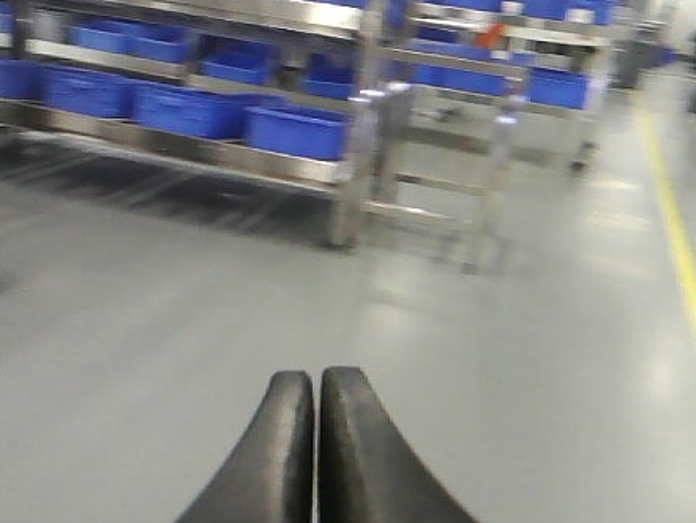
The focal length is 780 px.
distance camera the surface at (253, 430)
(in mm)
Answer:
Roughly 94 millimeters
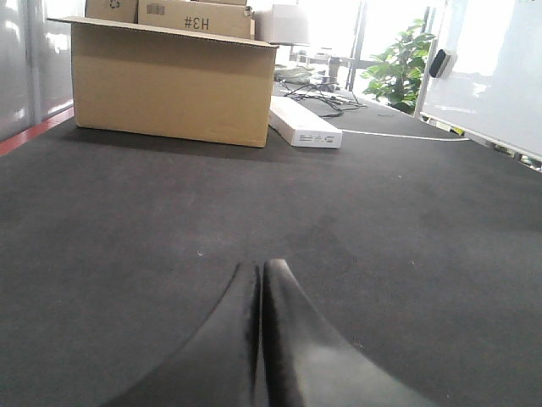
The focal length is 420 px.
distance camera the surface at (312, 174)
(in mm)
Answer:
Roughly 876 millimeters
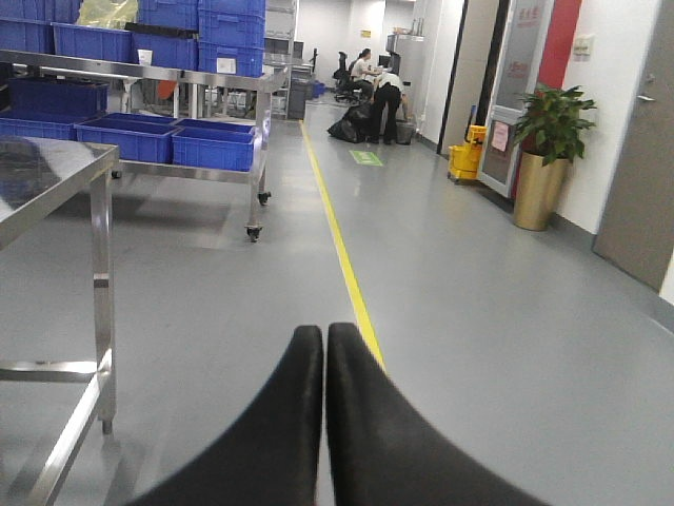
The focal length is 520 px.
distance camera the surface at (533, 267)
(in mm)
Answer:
Roughly 3053 millimeters
